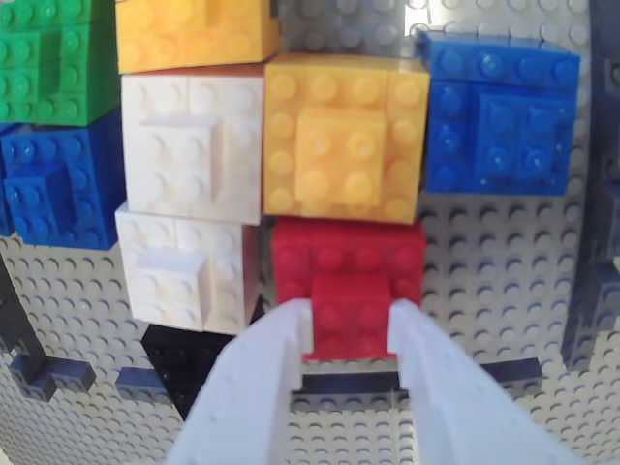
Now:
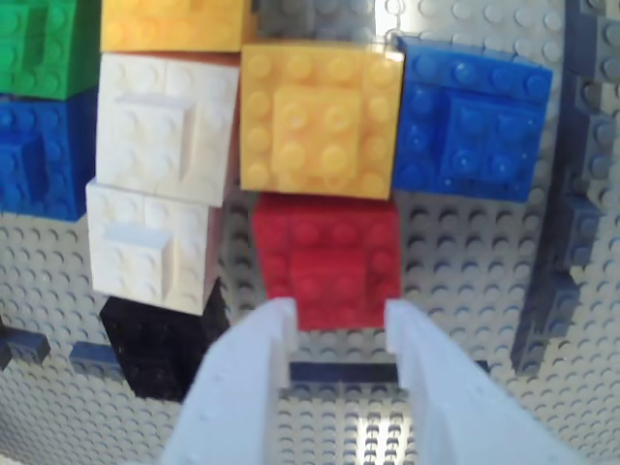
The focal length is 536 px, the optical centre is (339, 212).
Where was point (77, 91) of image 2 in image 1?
[98, 116]
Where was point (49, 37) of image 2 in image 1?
[64, 65]
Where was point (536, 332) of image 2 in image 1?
[584, 327]
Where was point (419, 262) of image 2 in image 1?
[462, 263]
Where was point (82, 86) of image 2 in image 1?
[103, 110]
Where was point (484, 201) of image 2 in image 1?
[522, 197]
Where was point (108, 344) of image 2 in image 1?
[153, 369]
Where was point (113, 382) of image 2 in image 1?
[163, 405]
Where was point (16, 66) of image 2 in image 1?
[32, 97]
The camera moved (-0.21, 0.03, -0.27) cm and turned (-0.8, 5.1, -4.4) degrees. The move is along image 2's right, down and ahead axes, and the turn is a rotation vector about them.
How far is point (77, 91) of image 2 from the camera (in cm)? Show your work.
In image 1: (98, 116)
Lens distortion: too large to triangulate
Depth ≈ 11.1 cm
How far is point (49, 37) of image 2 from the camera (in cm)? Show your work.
In image 1: (64, 65)
Lens distortion: too large to triangulate
Depth ≈ 9.8 cm
